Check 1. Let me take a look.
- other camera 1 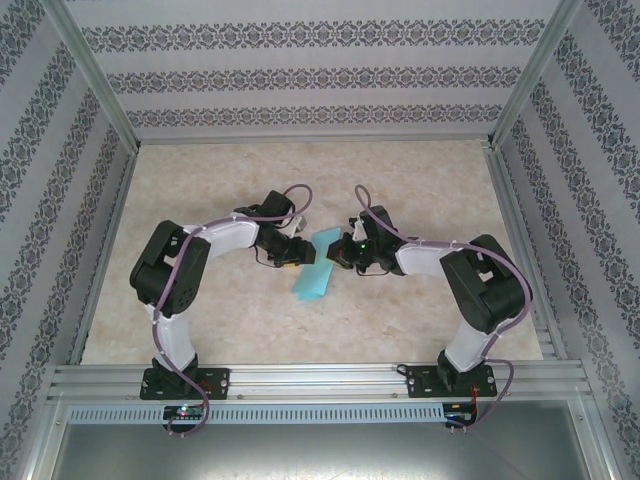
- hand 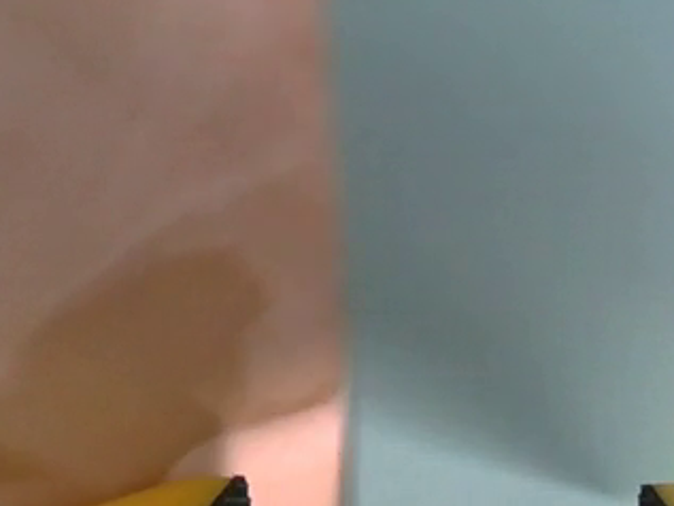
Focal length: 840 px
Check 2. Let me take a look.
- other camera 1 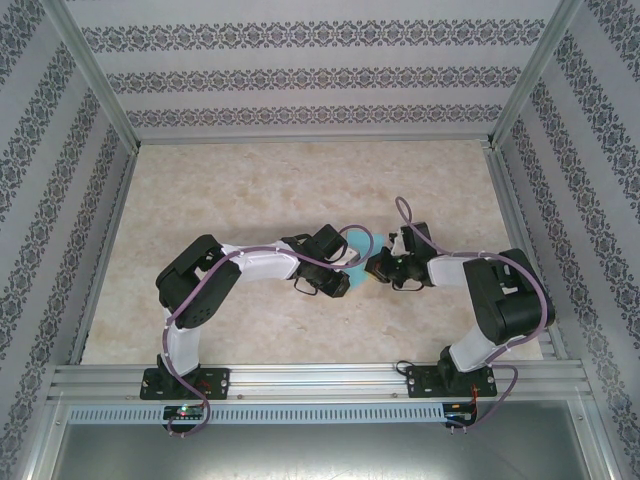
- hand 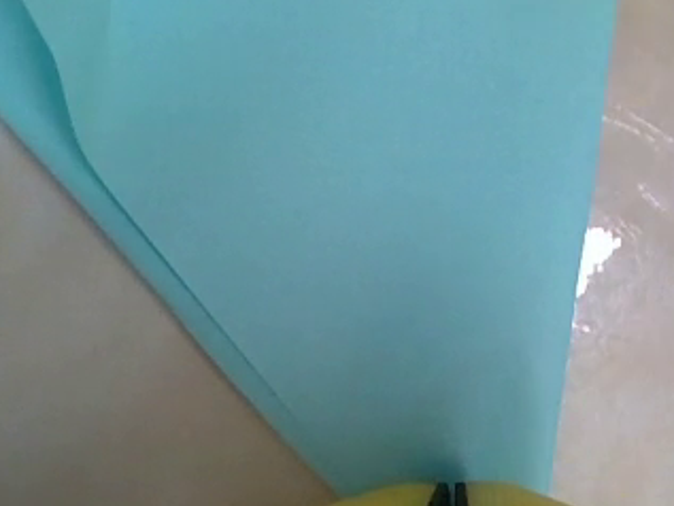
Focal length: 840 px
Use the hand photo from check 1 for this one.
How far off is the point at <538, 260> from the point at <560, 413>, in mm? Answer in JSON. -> {"value_mm": 26}
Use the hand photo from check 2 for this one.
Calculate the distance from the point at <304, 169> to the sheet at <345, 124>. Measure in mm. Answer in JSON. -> {"value_mm": 6}
